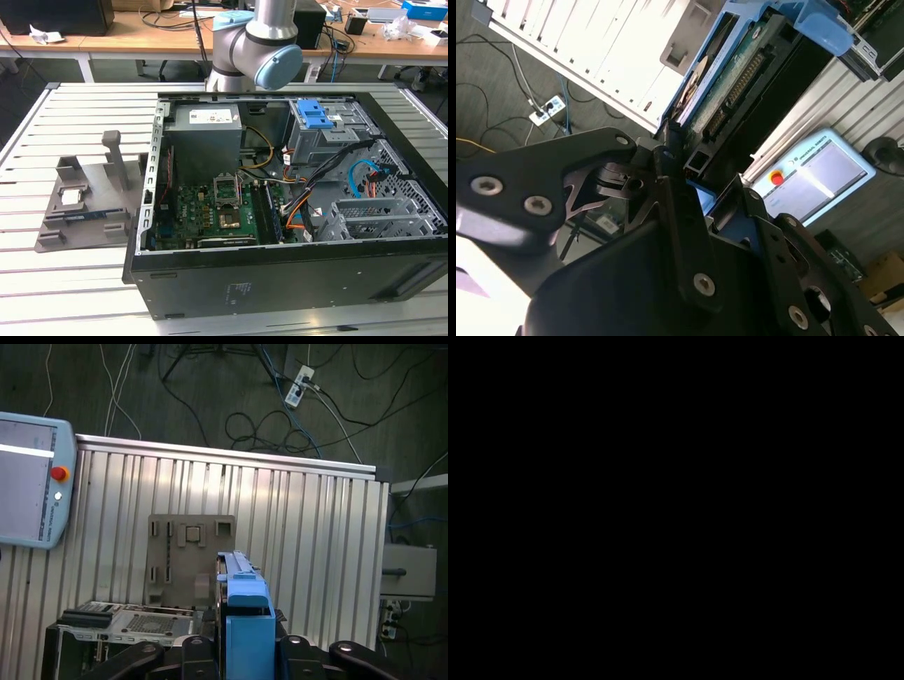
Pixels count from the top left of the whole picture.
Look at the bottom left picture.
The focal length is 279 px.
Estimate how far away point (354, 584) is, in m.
0.686
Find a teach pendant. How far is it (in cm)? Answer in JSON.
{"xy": [27, 477], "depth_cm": 62.6}
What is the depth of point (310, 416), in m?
1.549
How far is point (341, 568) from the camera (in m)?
0.686
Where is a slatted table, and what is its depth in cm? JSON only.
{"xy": [308, 540], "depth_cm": 68.4}
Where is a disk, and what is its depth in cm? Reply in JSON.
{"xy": [243, 613], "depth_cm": 12.1}
